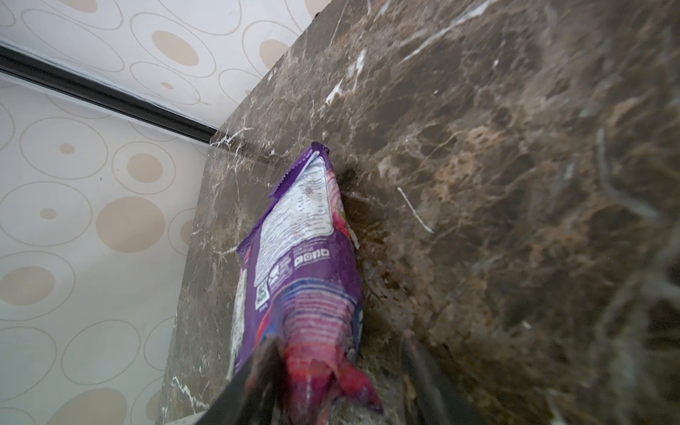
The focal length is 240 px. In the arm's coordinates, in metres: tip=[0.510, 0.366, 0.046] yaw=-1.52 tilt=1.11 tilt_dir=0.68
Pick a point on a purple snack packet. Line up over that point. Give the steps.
Purple snack packet: at (298, 291)
Spot straight below the gripper: (337, 345)
Gap right in the image ~ -0.005 m
Gap up in the image ~ 0.019 m
Image right, in the arm's axes = (cos(yaw), sin(yaw)) = (cos(-1.52), sin(-1.52)) = (0.051, -0.999)
Image up, in the arm's axes = (-sin(yaw), cos(yaw)) = (0.999, 0.051)
Move = gap right * image right + gap up * image up = -0.005 * (0.051, -0.999) + 0.019 * (0.999, 0.051) = (0.019, 0.006) m
Goal = tip + move = (0.510, 0.366) + (0.019, 0.006) = (0.529, 0.372) m
Length of the move = sqrt(0.019**2 + 0.006**2) = 0.01992 m
Already lined up (within 0.02 m)? 0.01992 < 0.02, so yes
